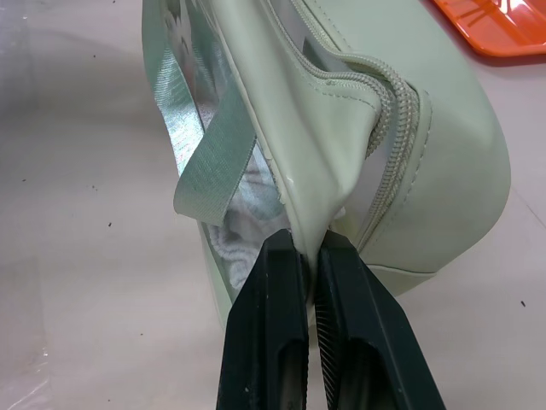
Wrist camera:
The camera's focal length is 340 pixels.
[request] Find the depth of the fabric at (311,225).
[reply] Its depth is about 7.7cm.
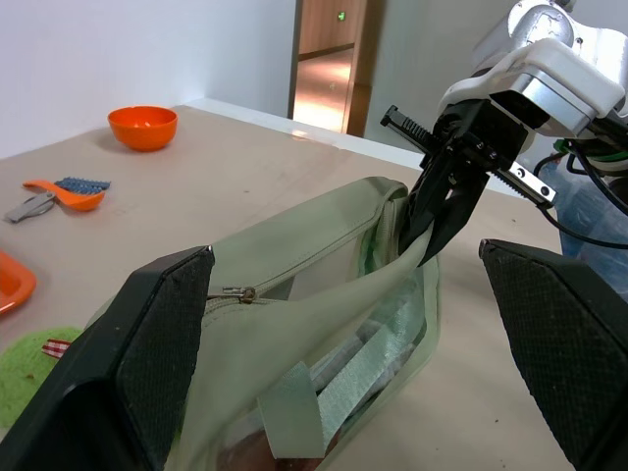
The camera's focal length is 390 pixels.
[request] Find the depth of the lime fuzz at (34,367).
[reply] Its depth is about 28.0cm.
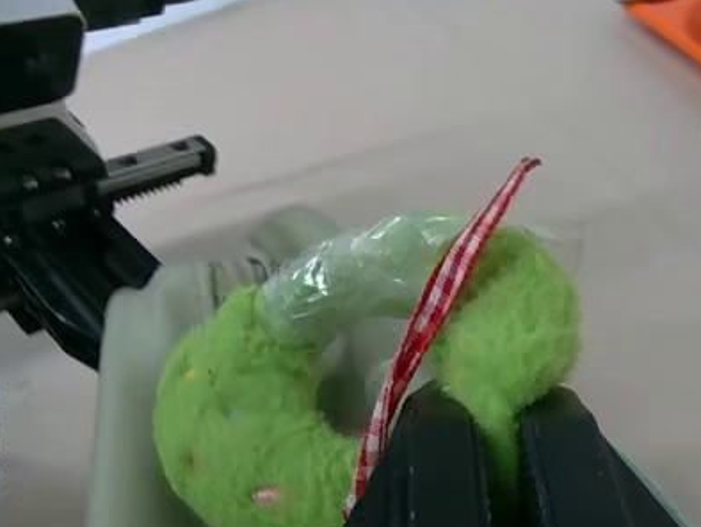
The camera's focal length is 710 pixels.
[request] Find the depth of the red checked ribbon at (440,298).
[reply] Its depth is about 9.2cm.
